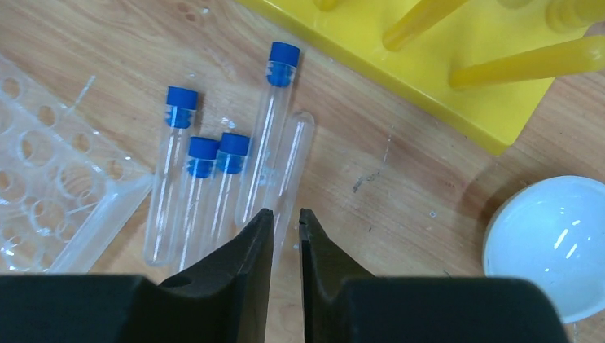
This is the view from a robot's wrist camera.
**Next, the distance between the tubes @ (266, 142) and the spot at (365, 192).**
0.052 m.

**I'm wondering how far the spot at (193, 277) is from the spot at (86, 233).**
0.118 m.

**distance from camera to the spot at (31, 147)?**
0.160 m.

**From where this photo was taken, how far away is the tubes @ (266, 142)?**
0.162 m.

**Figure out whether the spot at (193, 277) or the spot at (365, 192) is nearer the camera.**
The spot at (193, 277).

**Please report the distance between the lens and the spot at (589, 163).**
0.164 m.

**What's the z-distance of the spot at (322, 196) from the camera?**
0.166 m.

**Need depth of the spot at (523, 96) from the camera.**
0.145 m.

